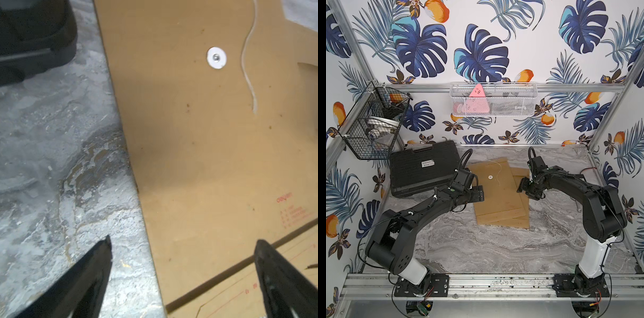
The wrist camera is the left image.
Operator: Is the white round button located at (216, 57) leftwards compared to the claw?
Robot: No
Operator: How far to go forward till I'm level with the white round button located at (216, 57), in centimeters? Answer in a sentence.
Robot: Measured along the approach axis, the fingertips are short of the white round button located at (216, 57) by 17.6cm.
